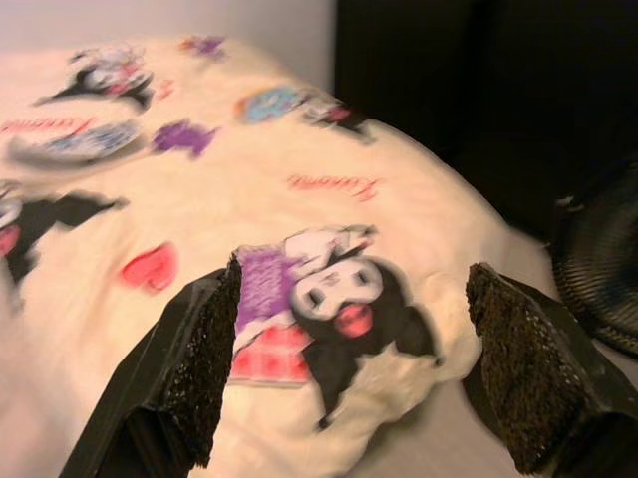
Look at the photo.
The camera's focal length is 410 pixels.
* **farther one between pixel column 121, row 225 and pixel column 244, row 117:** pixel column 244, row 117
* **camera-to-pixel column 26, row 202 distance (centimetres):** 54.5
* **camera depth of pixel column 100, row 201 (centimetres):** 55.9
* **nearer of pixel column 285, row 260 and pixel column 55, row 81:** pixel column 285, row 260
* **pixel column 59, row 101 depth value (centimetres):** 75.5
